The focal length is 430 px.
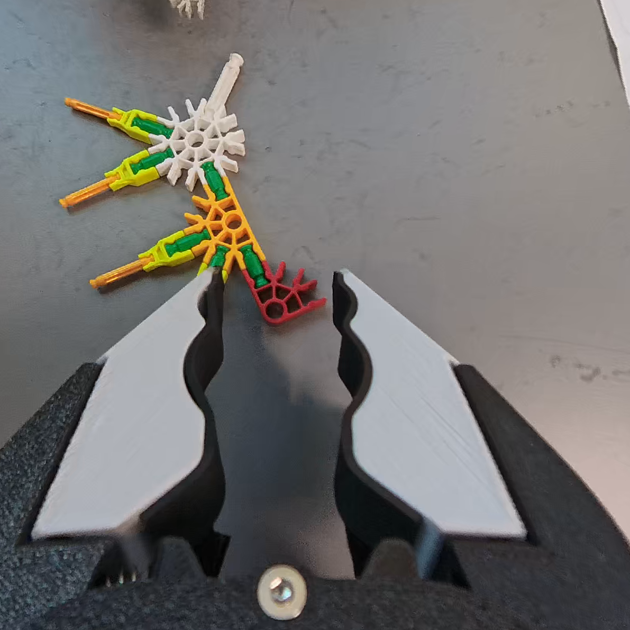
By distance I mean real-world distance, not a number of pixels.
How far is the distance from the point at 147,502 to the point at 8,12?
228 mm

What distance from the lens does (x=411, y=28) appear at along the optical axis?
0.627 ft

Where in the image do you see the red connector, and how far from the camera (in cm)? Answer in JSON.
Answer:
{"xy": [284, 298], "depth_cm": 15.8}

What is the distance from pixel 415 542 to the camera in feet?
0.215

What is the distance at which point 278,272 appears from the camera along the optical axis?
159 millimetres

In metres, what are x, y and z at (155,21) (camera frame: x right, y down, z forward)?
(-0.072, -0.129, 0.183)

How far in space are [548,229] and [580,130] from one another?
47 millimetres

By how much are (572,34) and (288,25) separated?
12.3cm

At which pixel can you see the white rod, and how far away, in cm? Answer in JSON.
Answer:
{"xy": [227, 78], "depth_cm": 17.4}

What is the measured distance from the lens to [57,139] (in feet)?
0.553

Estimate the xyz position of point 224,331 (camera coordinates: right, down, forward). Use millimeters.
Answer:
(-35, 6, 158)

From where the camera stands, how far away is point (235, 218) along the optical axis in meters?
0.164

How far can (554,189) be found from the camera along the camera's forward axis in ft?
0.588

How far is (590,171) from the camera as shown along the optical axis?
18.2 centimetres

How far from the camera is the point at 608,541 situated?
0.065 m

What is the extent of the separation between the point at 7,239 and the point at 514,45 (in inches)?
8.90
